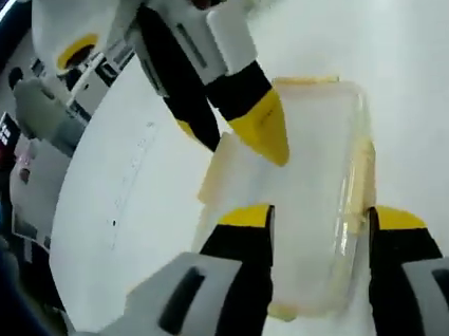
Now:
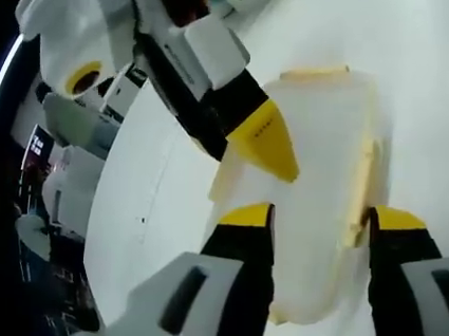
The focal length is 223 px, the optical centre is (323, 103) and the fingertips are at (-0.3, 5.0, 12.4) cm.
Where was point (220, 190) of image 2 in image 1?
[211, 190]
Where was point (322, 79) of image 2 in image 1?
[311, 87]
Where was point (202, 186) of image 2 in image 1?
[182, 189]
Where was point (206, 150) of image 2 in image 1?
[201, 142]
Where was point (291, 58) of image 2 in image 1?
[276, 66]
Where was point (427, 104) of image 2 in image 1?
[409, 115]
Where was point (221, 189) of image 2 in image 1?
[212, 189]
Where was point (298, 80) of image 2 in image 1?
[287, 86]
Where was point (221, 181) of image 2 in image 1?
[212, 180]
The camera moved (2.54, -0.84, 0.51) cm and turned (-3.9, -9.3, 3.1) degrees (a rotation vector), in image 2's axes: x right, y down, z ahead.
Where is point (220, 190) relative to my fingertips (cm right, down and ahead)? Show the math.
Same point in image 1: (211, 190)
Lens distortion: noticeable, but triangulation still works here
Without the rotation = (211, 190) rotated by (3.9, 9.3, -3.1) degrees = (259, 173)
Shift in x = 259 - 220 = 39 px
Pixels from centre = 259 - 323 = -64 px
Depth = (focal length * move right - pixels from centre * move ahead) / shift = (223 * 2.54 - (-64) * 0.51) / 39 = (566.42 - (-32.64)) / 39 = 599.06 / 39 = 15.4 cm
Right of the camera: about -8.2 cm
Down from the camera: about 6.9 cm
Offset = (right, down, depth) - fingertips = (-8.2, 6.9, 15.4) - (-0.3, 5.0, 12.4) = (-7.9, 1.9, 3.0) cm
Between the fingers? no
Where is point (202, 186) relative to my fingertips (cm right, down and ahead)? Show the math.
Same point in image 1: (182, 189)
Lens distortion: too large to triangulate
Depth: about 25.4 cm
Right of the camera: about -16.3 cm
Down from the camera: about 11.2 cm
Offset = (right, down, depth) - fingertips = (-16.3, 11.2, 25.4) - (-0.3, 5.0, 12.4) = (-16.0, 6.2, 13.0) cm
Between the fingers? no
